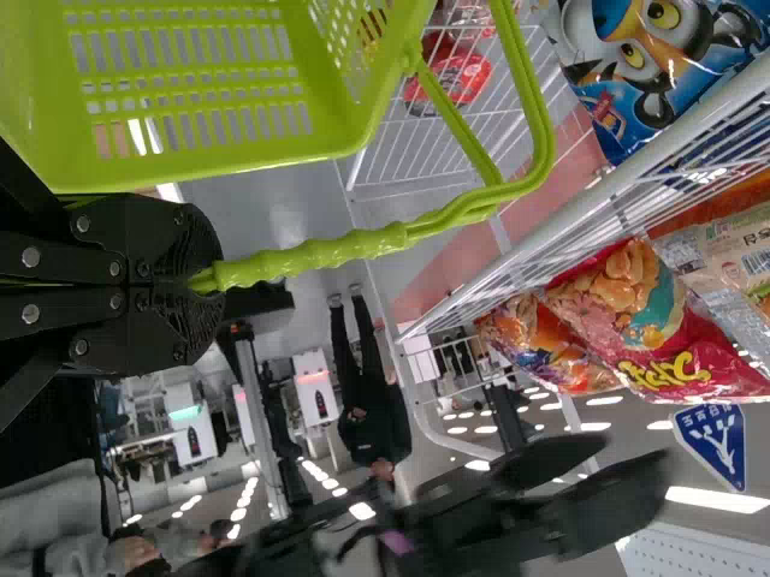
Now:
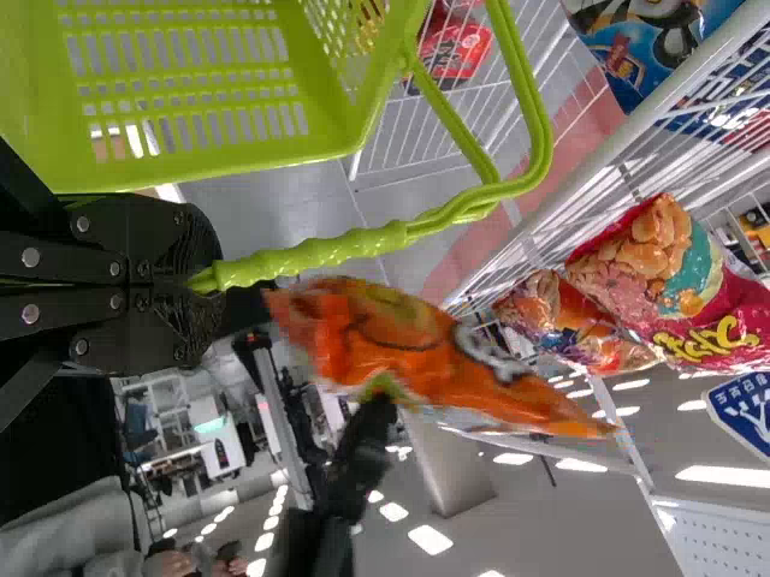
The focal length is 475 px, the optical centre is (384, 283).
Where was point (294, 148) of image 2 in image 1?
moved
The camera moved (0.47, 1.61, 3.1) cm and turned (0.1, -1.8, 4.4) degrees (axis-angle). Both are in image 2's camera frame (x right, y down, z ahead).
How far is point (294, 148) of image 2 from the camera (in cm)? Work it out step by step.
In image 1: it moved, so can't triangulate
Depth ≈ 35.2 cm
